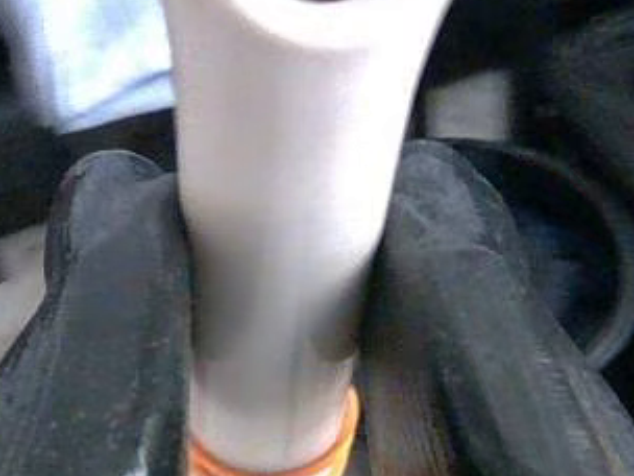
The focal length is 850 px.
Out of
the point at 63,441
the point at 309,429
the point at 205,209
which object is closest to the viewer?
the point at 63,441

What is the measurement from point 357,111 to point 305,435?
0.050 meters

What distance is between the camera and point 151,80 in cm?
59.2

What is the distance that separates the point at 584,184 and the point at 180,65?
0.702 meters

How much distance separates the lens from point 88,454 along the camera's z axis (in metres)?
0.058

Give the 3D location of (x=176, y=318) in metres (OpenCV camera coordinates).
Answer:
(-0.012, 0.007, 0.070)

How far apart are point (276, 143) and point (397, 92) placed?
11 mm

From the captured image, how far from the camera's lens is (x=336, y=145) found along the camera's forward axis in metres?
0.071

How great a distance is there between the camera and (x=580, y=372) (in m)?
0.068

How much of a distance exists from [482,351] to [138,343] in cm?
2.6

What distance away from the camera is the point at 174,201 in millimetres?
85

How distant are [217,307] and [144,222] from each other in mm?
14

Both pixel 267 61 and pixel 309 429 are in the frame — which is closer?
pixel 267 61

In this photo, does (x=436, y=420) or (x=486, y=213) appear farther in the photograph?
(x=486, y=213)

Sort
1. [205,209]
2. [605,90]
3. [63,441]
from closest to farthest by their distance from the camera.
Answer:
[63,441], [205,209], [605,90]

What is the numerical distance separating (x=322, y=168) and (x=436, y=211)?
0.057ft

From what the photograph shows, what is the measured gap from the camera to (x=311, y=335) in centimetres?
9.0

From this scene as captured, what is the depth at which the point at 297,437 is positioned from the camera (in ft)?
0.344

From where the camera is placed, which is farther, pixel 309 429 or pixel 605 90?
pixel 605 90

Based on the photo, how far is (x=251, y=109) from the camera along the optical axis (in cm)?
6.8

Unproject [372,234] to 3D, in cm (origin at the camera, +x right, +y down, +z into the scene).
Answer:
(0.5, -0.1, 8.3)

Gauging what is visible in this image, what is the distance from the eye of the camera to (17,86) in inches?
24.43

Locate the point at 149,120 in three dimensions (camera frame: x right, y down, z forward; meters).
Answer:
(-0.129, -0.091, 0.638)
